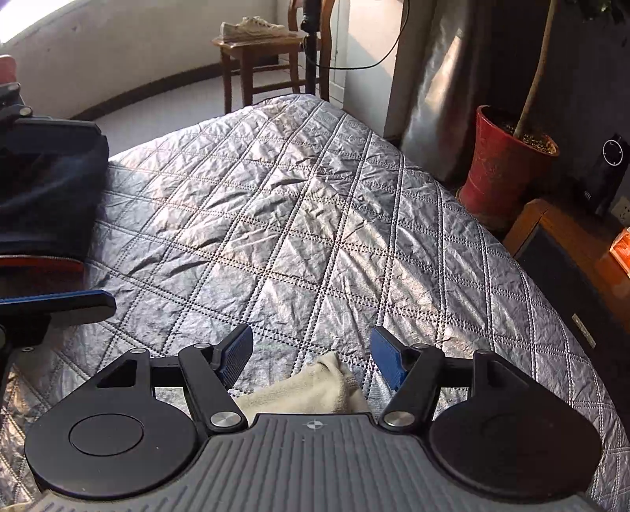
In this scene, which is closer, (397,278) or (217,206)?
(397,278)

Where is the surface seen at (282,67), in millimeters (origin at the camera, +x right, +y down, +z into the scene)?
(-154, -971, 1213)

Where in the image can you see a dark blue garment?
(47, 185)

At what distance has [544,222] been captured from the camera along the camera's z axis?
50.5 centimetres

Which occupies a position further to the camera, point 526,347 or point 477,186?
point 477,186

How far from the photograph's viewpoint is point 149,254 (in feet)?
0.804

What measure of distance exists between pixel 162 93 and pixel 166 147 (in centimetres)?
179.4

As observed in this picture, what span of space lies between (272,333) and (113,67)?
215.8 centimetres

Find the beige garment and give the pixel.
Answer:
[315,390]

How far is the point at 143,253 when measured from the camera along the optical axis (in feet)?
0.807

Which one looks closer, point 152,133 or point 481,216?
point 481,216

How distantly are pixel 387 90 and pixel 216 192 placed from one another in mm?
744

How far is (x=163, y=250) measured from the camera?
0.248 metres

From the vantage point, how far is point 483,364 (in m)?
0.074

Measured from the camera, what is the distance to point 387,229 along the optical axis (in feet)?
0.866

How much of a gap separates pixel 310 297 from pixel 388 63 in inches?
32.79

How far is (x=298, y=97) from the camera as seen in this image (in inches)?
18.39

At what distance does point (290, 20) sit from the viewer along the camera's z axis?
1015 millimetres

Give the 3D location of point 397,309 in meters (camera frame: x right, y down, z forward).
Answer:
(0.064, 0.035, 0.219)
